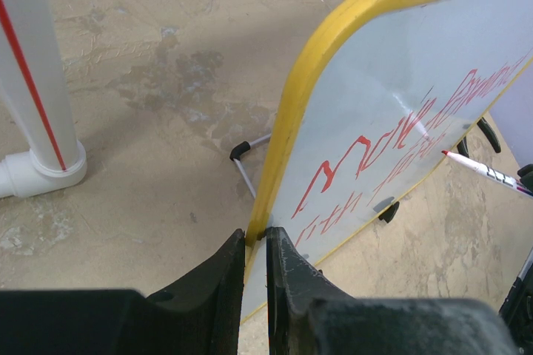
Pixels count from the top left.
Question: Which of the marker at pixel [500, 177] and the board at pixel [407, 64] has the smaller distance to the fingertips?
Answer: the board

